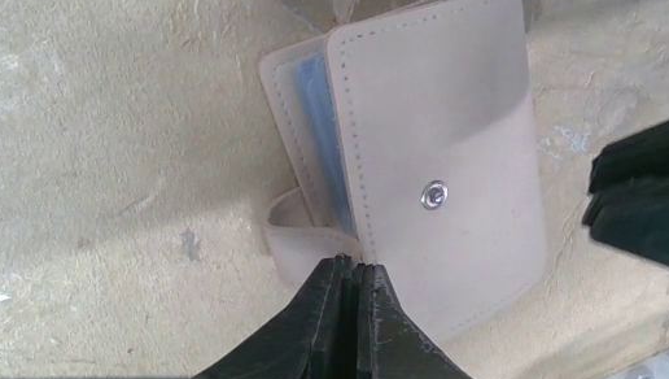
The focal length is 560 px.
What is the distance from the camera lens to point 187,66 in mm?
154

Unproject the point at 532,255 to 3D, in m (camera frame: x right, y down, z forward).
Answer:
(0.067, 0.022, 0.185)

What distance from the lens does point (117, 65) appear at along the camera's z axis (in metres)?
0.149

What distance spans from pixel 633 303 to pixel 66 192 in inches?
9.46

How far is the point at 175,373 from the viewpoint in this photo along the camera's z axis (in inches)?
7.42

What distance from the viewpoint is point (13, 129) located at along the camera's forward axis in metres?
0.147

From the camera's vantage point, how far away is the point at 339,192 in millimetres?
164

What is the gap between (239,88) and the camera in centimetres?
16.1

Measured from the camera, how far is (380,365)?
0.079m

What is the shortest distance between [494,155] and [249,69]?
76 millimetres

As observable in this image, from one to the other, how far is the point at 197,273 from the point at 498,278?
0.314 feet

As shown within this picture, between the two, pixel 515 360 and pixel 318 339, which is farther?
pixel 515 360

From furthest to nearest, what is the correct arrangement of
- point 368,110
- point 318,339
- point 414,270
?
1. point 414,270
2. point 368,110
3. point 318,339

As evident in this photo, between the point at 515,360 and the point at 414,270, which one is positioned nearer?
the point at 414,270

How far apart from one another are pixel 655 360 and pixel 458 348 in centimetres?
12.5

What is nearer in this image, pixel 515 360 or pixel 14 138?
pixel 14 138

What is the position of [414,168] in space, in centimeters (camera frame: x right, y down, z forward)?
(2.2, -0.6, 15.2)

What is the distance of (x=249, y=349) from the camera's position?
8.8cm

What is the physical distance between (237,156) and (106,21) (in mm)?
49

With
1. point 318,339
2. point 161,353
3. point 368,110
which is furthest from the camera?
point 161,353

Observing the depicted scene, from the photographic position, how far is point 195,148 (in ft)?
0.535

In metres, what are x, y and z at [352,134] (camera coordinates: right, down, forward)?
(0.005, -0.014, 0.142)

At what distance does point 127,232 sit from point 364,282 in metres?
0.080
